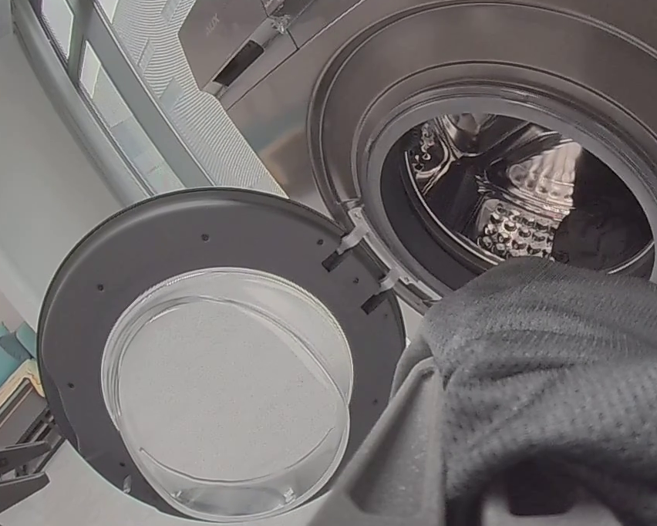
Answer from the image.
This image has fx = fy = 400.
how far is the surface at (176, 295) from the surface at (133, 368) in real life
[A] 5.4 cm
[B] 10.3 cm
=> B
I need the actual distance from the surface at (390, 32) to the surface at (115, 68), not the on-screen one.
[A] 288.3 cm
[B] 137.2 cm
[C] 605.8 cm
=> A
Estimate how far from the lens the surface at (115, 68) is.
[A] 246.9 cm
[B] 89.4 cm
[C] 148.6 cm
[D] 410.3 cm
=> A
